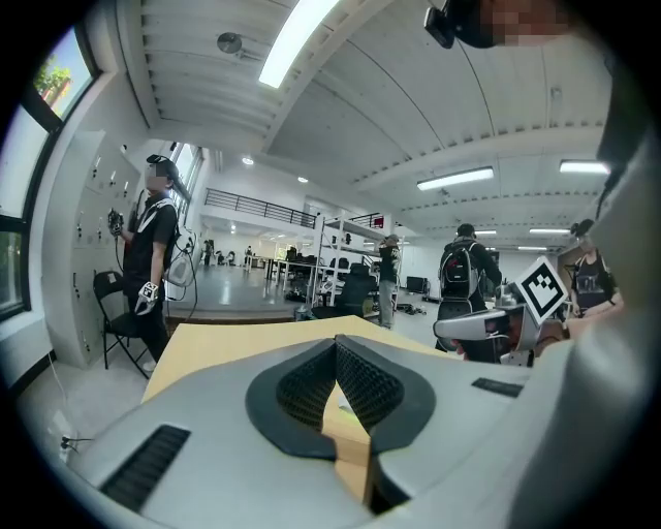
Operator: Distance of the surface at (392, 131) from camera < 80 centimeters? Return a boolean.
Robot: false
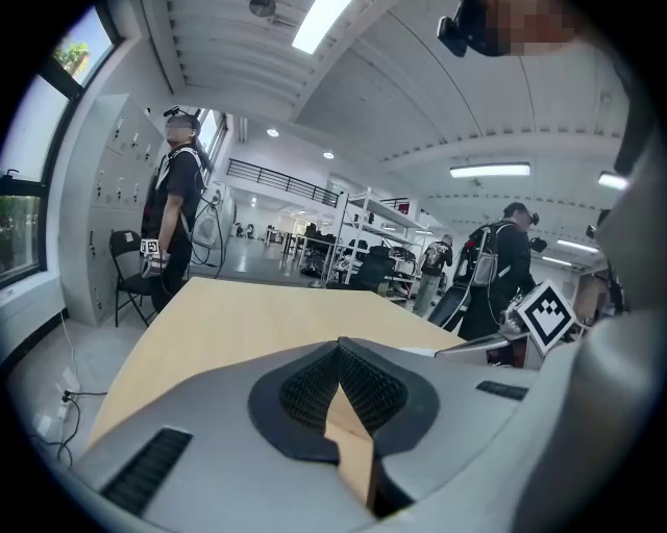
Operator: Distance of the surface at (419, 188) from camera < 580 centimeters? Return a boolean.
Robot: true
